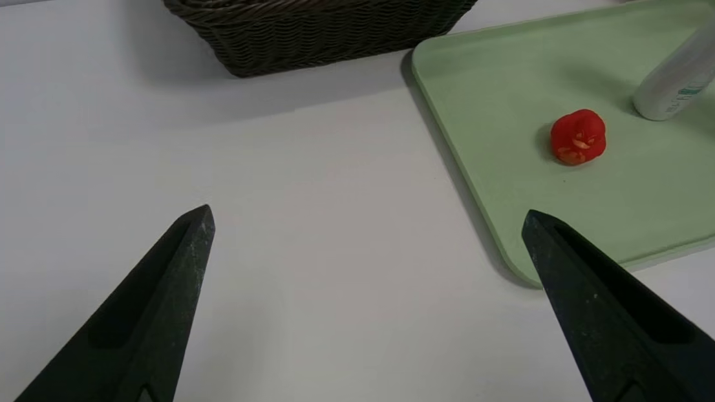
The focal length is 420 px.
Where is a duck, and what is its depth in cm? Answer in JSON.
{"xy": [577, 136], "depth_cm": 34.2}
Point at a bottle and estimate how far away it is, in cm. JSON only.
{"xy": [692, 64], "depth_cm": 34.1}
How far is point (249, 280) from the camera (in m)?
0.316
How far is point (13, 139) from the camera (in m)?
0.366
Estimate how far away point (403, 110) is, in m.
0.392
